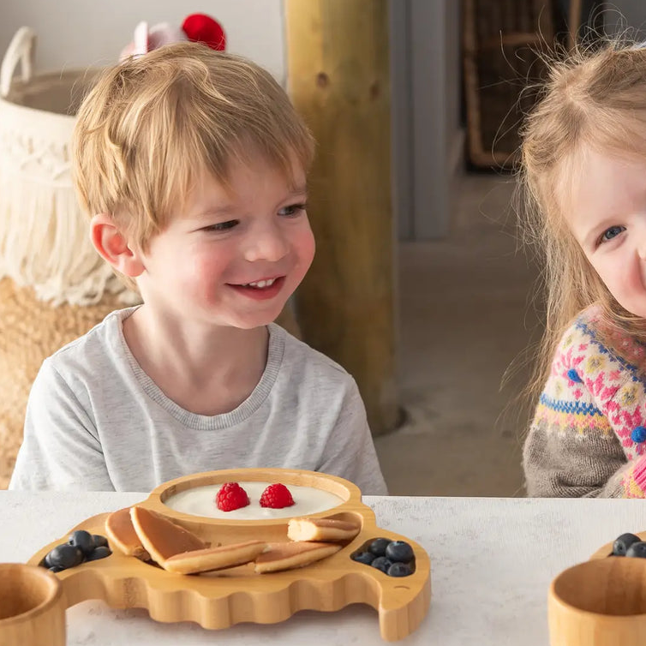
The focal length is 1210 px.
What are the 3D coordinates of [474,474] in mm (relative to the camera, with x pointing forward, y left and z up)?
(2603, -328, -328)

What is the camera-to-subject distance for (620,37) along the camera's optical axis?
1575 millimetres

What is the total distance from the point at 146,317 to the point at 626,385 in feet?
1.71

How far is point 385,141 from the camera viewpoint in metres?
2.48

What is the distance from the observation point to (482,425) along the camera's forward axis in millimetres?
2862

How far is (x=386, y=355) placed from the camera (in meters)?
2.65

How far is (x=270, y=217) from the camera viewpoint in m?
1.18

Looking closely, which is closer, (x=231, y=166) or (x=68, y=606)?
(x=68, y=606)

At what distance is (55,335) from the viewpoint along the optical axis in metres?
2.11

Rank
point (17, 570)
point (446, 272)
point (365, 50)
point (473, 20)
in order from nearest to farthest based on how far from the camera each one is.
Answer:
point (17, 570) → point (365, 50) → point (446, 272) → point (473, 20)

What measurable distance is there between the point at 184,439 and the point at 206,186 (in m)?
0.28

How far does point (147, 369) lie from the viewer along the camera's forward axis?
1.30 metres

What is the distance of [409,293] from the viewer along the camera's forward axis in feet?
12.4

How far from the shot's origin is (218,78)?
1.20 meters

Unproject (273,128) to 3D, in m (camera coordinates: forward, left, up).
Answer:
(1.19, 0.05, 0.19)

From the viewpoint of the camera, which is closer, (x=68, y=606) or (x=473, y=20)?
(x=68, y=606)

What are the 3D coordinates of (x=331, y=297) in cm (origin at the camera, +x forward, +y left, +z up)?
(254, -2, 5)

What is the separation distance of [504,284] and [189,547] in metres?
3.12

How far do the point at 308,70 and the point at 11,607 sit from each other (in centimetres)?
183

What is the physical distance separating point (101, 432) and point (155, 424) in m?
0.06

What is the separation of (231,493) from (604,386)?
0.55 m

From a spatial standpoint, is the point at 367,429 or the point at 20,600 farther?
the point at 367,429

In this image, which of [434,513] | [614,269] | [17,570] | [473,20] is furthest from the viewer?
[473,20]
